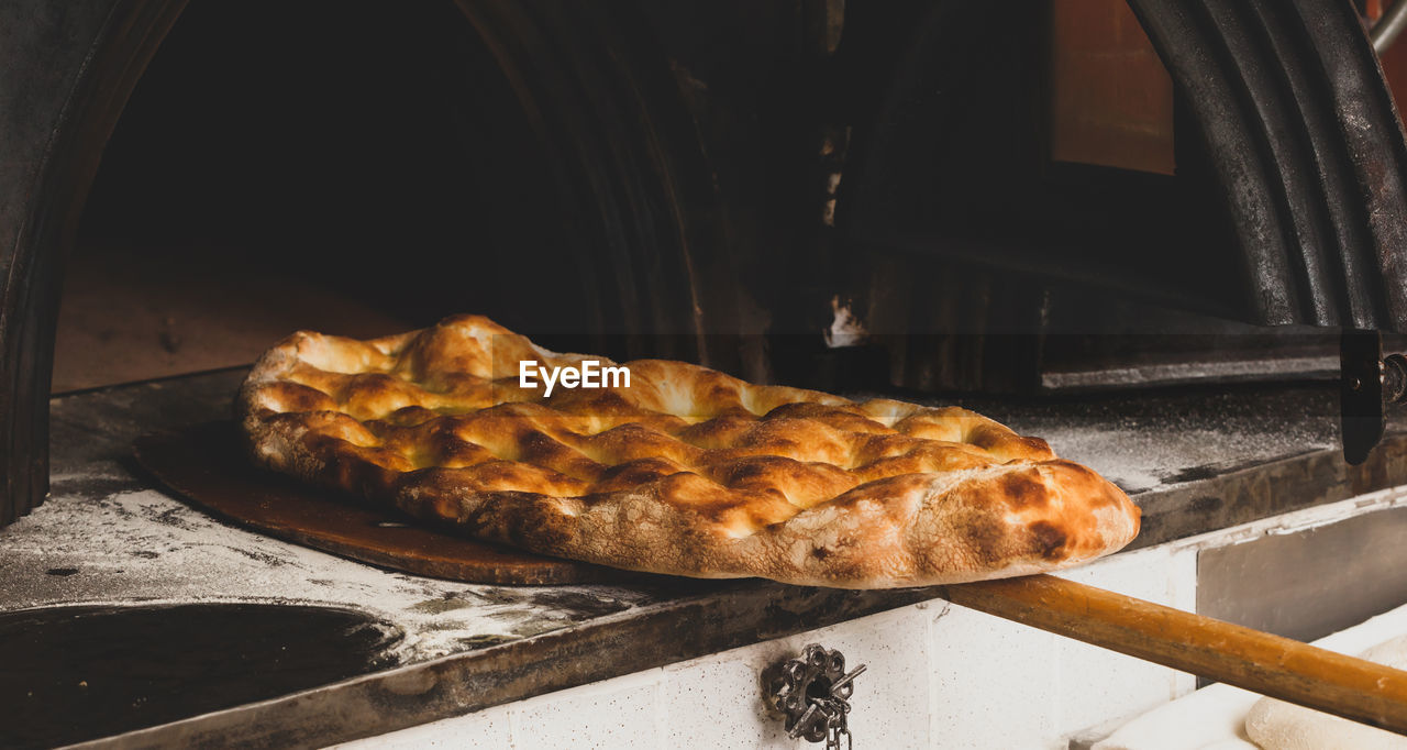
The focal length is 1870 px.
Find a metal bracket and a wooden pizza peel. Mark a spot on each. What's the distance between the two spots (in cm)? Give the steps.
Metal bracket: at (813, 694), depth ≈ 85.9 cm
Wooden pizza peel: at (336, 519), depth ≈ 88.9 cm
Gap across the image ≈ 23.8 cm
Depth gap = 88.9 - 85.9 = 3.0 cm
Straight-line distance = sqrt(gap across the image^2 + depth gap^2) = sqrt(23.8^2 + 3.0^2) = 24.0 cm
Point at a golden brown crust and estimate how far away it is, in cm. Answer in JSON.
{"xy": [674, 463], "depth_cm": 86.2}
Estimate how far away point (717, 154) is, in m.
1.220
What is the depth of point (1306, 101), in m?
0.928
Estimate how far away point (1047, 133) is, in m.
1.126
